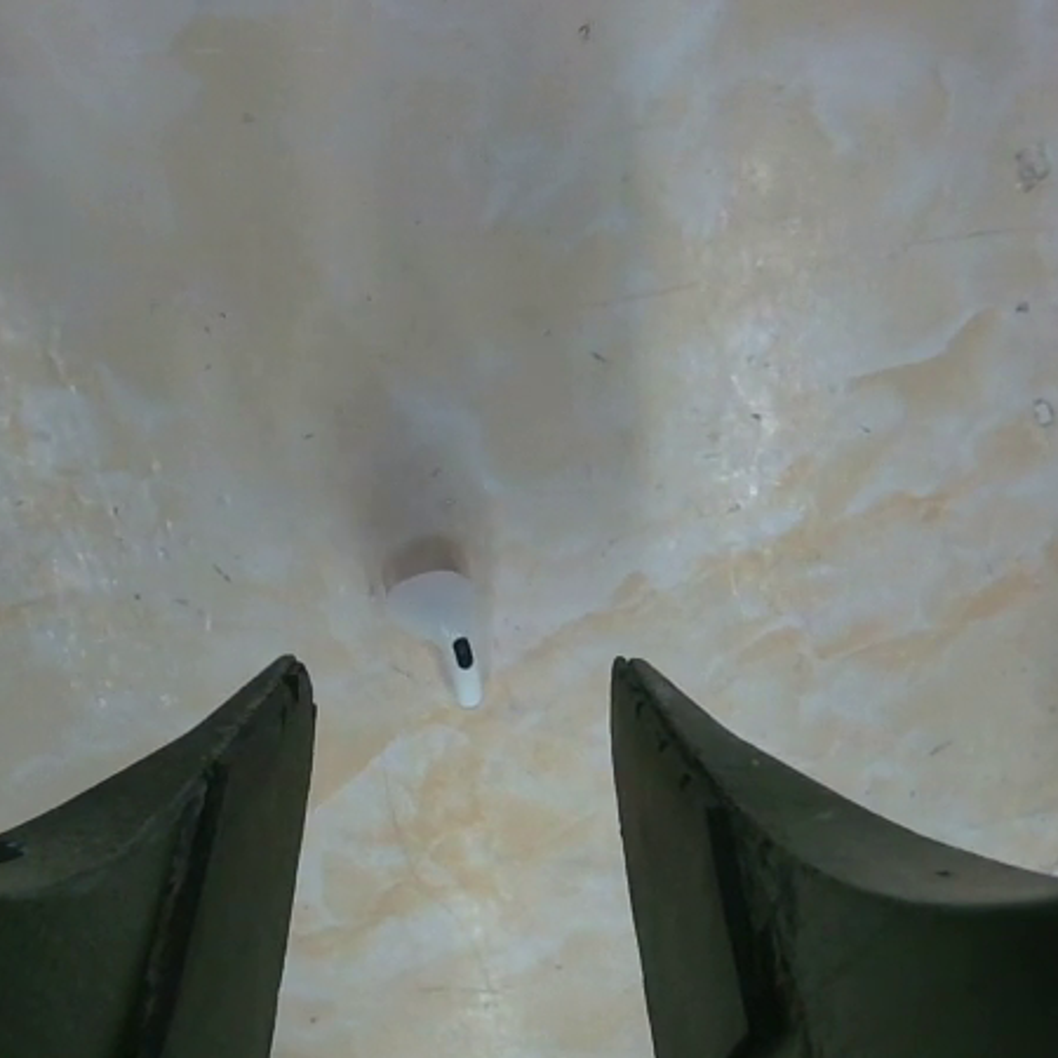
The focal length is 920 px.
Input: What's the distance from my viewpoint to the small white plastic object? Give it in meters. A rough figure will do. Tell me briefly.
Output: Depth: 0.18 meters.
